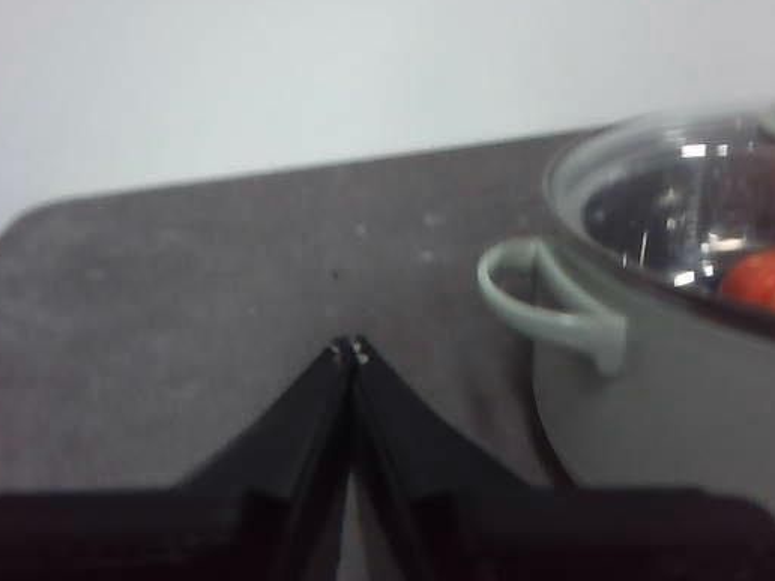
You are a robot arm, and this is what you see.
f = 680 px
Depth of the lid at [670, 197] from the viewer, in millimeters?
That's 369 millimeters.
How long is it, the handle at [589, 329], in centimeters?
7.6 centimeters.
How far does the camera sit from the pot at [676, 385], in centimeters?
Looks like 23.6 centimeters.
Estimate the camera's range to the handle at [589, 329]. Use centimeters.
Maybe 25.1 centimeters.
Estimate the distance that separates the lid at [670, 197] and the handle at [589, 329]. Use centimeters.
Roughly 15.4 centimeters.
